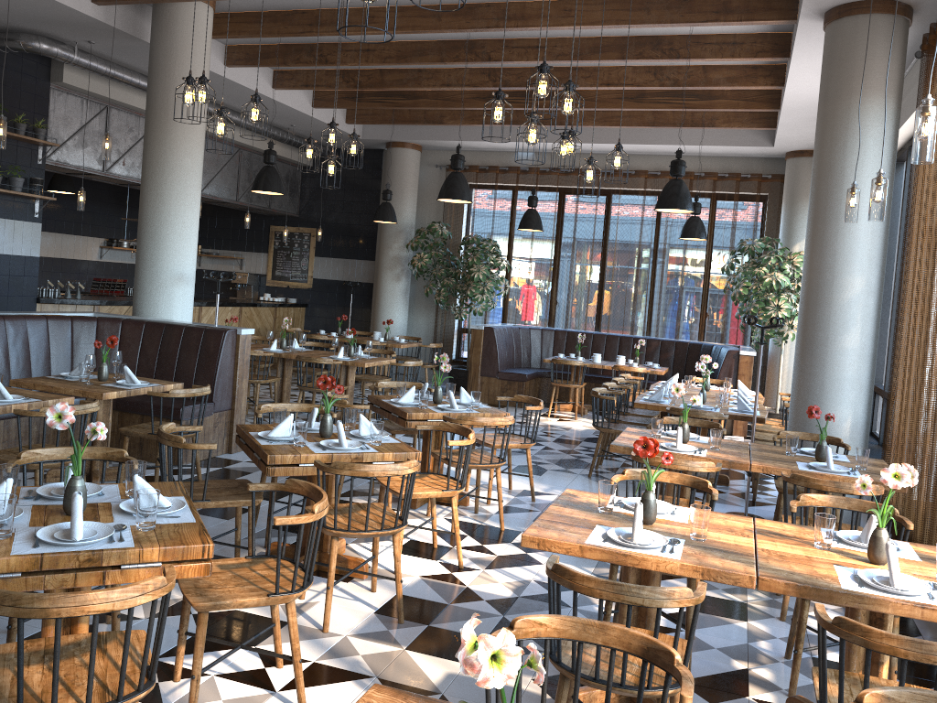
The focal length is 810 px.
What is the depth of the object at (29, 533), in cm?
265.8
